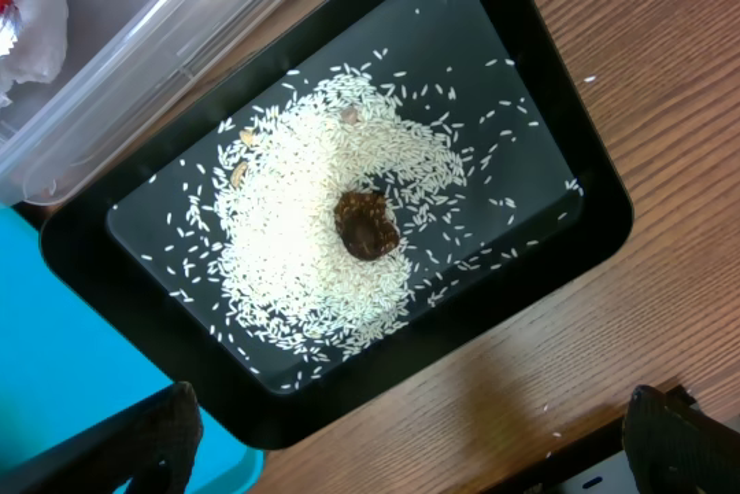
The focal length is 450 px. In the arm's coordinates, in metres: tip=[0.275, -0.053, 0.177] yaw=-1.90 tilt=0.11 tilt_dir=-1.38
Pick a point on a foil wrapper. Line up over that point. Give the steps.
Foil wrapper: at (7, 32)
Going straight down, the gripper lands at: (383, 191)
Error right in the picture: about -0.137 m
Error up in the picture: about 0.080 m
Picture right, in the arm's axes = (cos(yaw), sin(yaw)) = (cos(-1.90), sin(-1.90)) = (-0.323, -0.946)
Picture up, in the arm's axes = (-sin(yaw), cos(yaw)) = (0.946, -0.323)
Move = error right * picture right + error up * picture up = -0.137 * (-0.323, -0.946) + 0.080 * (0.946, -0.323) = (0.120, 0.104) m
New position = tip + move = (0.275, -0.053) + (0.120, 0.104) = (0.395, 0.051) m
Distance to move = sqrt(0.120^2 + 0.104^2) = 0.159 m
Lined up before the move (within 0.02 m)? 0.159 >= 0.02, so no
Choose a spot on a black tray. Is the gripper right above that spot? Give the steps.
Black tray: at (580, 221)
Going straight down, the gripper lands at: (383, 191)
Error right in the picture: about 0.123 m
Error up in the picture: about -0.021 m
Picture right, in the arm's axes = (cos(yaw), sin(yaw)) = (cos(-1.90), sin(-1.90)) = (-0.323, -0.946)
Picture up, in the arm's axes = (-sin(yaw), cos(yaw)) = (0.946, -0.323)
Move = error right * picture right + error up * picture up = 0.123 * (-0.323, -0.946) + (-0.021) * (0.946, -0.323) = (-0.060, -0.110) m
New position = tip + move = (0.275, -0.053) + (-0.060, -0.110) = (0.215, -0.163) m
Distance to move = sqrt((-0.060)^2 + (-0.110)^2) = 0.125 m
Lined up (within 0.02 m)? 0.125 >= 0.02, so no
